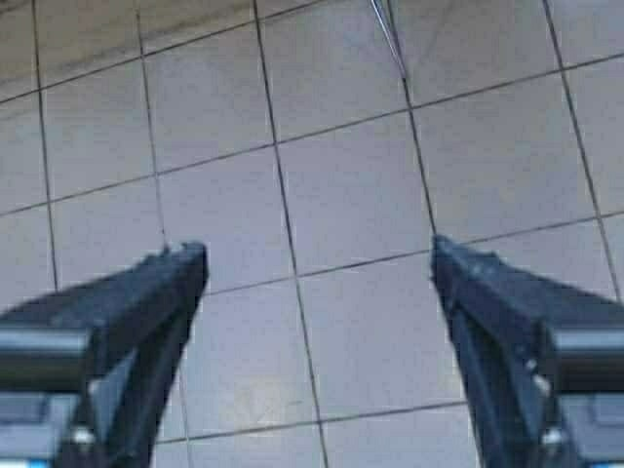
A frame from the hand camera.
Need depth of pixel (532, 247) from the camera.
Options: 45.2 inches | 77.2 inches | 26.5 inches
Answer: 45.2 inches
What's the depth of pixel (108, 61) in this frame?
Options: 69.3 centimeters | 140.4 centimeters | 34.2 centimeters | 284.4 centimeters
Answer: 140.4 centimeters
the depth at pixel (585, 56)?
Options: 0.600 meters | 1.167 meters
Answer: 1.167 meters
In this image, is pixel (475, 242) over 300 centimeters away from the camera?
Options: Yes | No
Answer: No
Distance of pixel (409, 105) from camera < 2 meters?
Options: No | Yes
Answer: Yes
